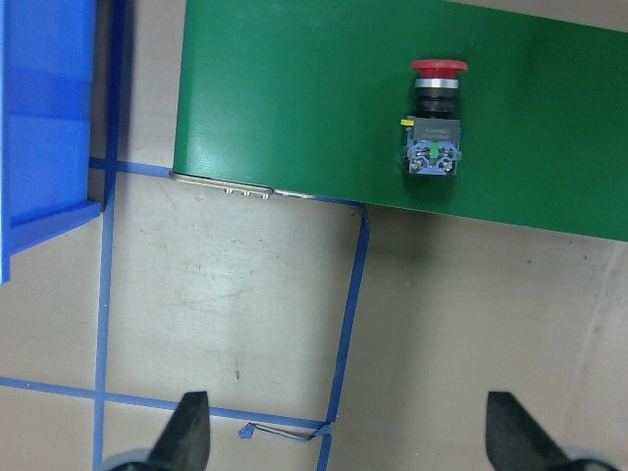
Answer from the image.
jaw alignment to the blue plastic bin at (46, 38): Left 8.0 inches, up 7.1 inches.
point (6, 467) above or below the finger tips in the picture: Below.
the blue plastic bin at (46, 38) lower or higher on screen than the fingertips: Higher.
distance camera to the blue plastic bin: 12.5 inches.
